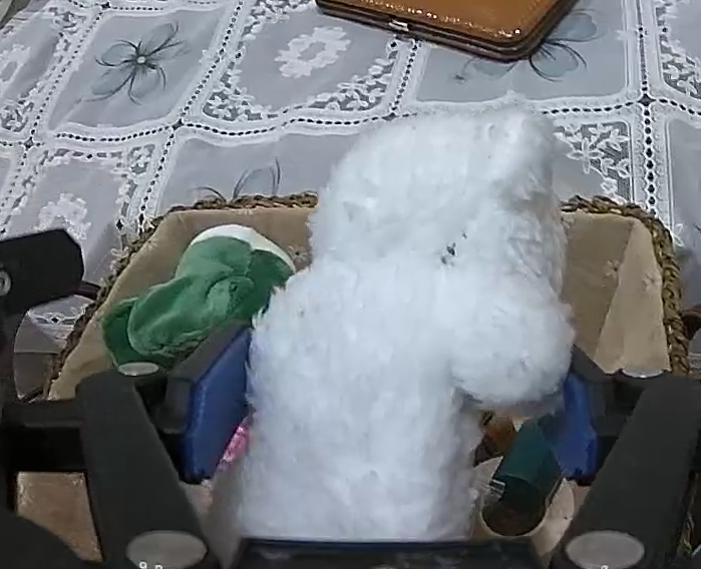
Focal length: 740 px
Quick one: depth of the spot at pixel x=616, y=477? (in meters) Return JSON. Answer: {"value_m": 0.072}
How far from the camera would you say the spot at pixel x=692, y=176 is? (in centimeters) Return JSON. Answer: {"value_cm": 28.7}
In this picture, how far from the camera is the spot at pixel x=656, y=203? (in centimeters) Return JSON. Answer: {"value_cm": 28.8}
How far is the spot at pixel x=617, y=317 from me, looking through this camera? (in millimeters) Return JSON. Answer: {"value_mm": 289}
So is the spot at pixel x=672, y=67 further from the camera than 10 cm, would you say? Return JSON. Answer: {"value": true}
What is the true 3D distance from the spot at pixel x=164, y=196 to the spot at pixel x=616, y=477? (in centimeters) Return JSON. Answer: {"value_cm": 32.7}
